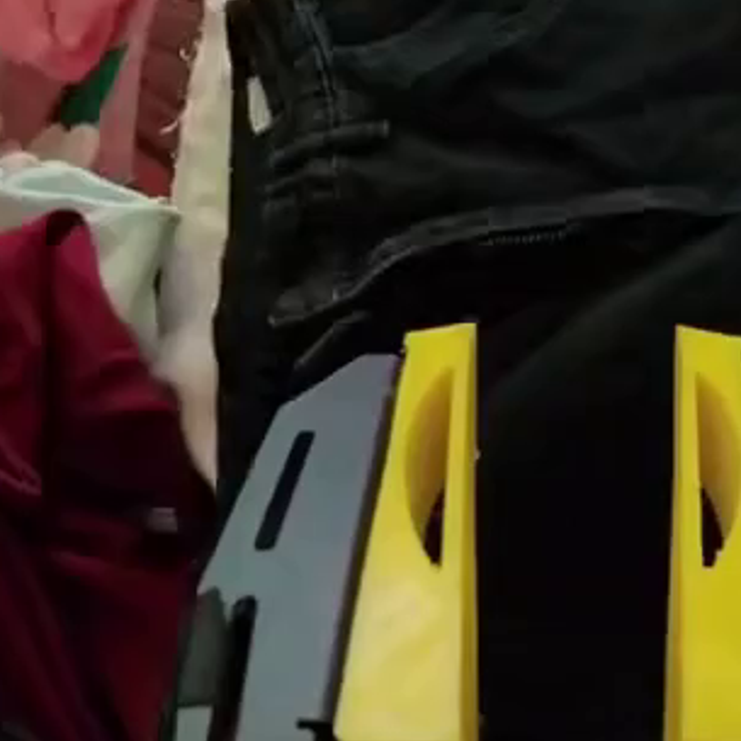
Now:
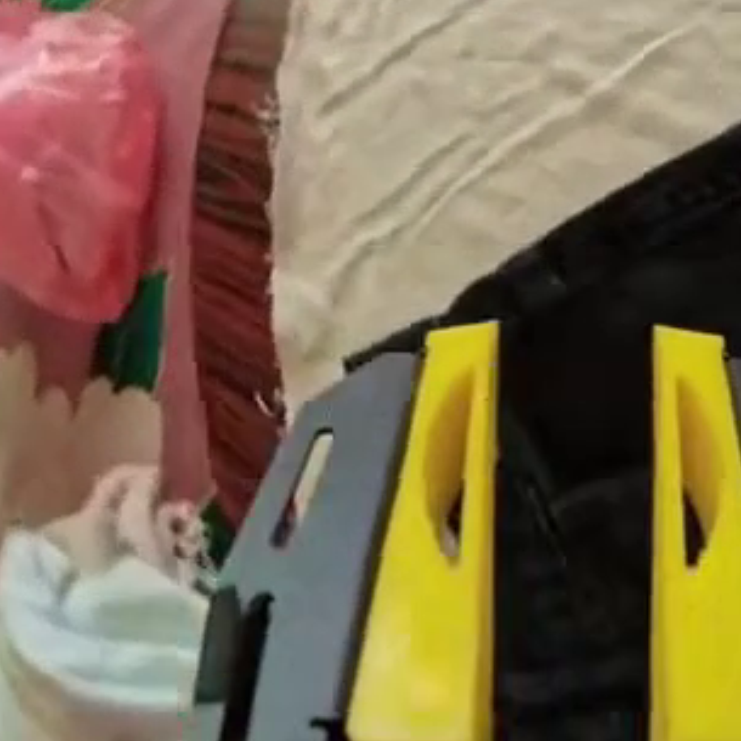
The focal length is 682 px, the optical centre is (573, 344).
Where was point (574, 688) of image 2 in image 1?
[330, 160]
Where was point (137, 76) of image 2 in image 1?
out of view
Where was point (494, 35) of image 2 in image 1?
out of view
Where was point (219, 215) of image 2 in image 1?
out of view
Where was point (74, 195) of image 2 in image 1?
out of view
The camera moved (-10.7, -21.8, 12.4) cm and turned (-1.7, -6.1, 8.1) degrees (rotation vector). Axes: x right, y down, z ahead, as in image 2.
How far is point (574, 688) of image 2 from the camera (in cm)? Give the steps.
Same point in image 1: (330, 160)
Lens distortion: too large to triangulate
Estimated depth: about 23.2 cm
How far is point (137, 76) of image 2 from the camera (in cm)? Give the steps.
Same point in image 1: out of view, so can't triangulate
Estimated depth: about 51.7 cm
